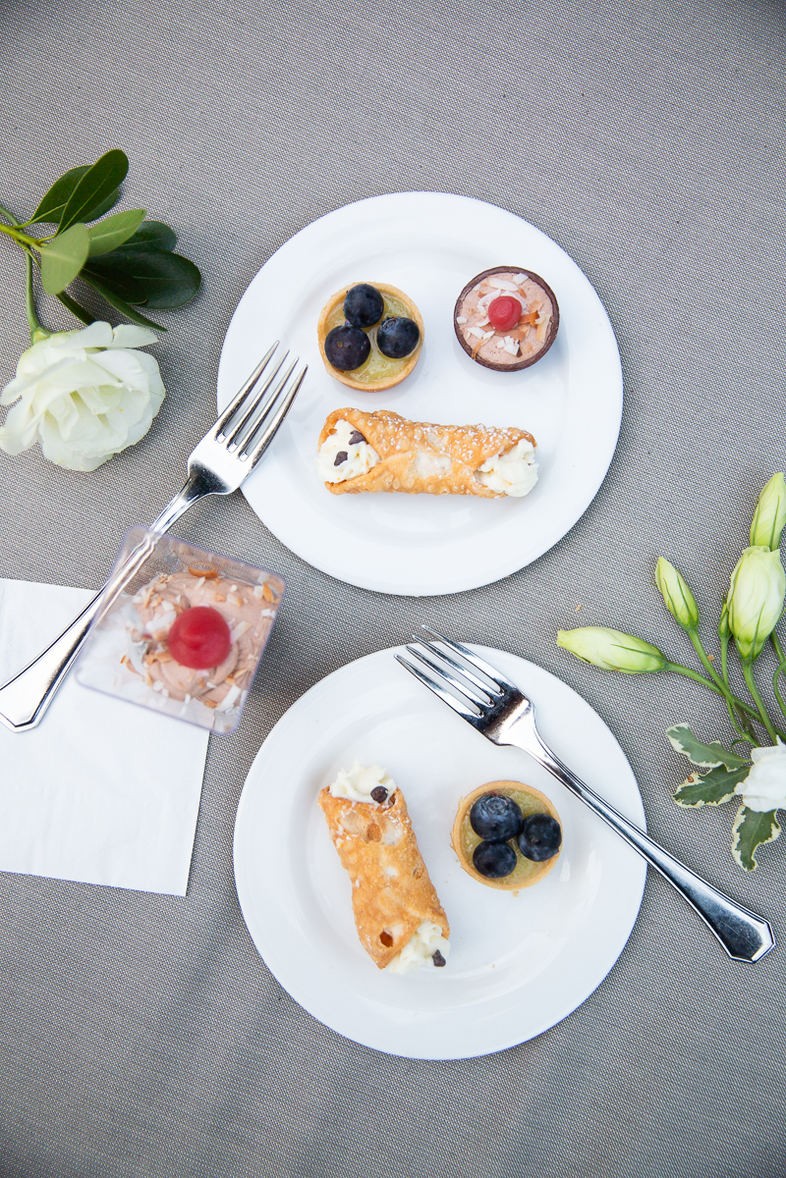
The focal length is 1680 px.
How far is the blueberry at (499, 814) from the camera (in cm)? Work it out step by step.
Endpoints: (469, 817), (522, 817)
Actual span ≈ 2.0 cm
Span in the image = 522 - 469 = 53 px
Distance from the camera = focal length × actual span / span in the image = 1680 × 2.0 / 53 = 63.4 cm
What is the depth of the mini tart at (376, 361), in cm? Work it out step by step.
Endpoints: (369, 281), (369, 391)
Actual span ≈ 4.4 cm
Span in the image = 391 - 281 = 110 px
Distance from the camera = focal length × actual span / span in the image = 1680 × 4.4 / 110 = 67.2 cm
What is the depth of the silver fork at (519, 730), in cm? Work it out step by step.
Endpoints: (419, 641), (769, 951)
Actual span ≈ 18.3 cm
Span in the image = √((769 - 419)² + (951 - 641)²) = 468 px
Distance from the camera = focal length × actual span / span in the image = 1680 × 18.3 / 468 = 65.7 cm
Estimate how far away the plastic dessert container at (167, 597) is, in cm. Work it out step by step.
Endpoints: (89, 635), (248, 693)
Actual span ≈ 6.4 cm
Span in the image = √((248 - 89)² + (693 - 635)²) = 169 px
Distance from the camera = focal length × actual span / span in the image = 1680 × 6.4 / 169 = 63.6 cm
